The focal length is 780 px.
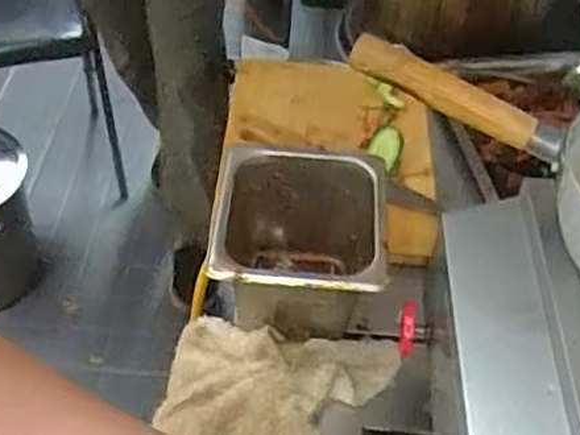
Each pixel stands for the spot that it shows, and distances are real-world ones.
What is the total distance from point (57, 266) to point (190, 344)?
38.36 inches

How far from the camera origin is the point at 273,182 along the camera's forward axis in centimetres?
78.1

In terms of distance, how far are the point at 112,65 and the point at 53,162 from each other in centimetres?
42.8

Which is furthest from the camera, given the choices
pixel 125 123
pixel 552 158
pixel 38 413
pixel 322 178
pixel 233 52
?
pixel 125 123

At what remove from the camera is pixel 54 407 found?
501mm

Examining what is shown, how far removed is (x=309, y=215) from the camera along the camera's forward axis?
2.642 ft

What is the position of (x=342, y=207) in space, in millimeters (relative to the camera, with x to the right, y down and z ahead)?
(52, -10, 788)

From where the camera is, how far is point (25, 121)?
1968 mm

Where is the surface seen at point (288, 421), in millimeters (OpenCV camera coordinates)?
(-2, 183, 704)

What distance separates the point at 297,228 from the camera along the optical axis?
81.8cm

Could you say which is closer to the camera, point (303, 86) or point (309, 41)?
point (303, 86)

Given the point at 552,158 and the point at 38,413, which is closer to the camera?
the point at 38,413

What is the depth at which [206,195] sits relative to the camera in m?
1.671

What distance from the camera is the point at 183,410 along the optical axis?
711mm

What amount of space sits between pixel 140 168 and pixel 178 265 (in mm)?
320

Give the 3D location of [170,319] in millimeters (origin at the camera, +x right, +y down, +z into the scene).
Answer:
(-249, 213, 1631)

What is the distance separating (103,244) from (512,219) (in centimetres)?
129.3

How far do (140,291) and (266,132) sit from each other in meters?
0.834

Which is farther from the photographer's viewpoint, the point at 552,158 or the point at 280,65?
the point at 280,65

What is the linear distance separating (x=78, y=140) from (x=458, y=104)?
151.3 cm

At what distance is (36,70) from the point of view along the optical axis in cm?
186.1

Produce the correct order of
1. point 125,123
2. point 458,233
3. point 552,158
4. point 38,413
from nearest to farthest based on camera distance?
point 38,413
point 552,158
point 458,233
point 125,123

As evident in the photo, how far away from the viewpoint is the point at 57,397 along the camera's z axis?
0.506 meters
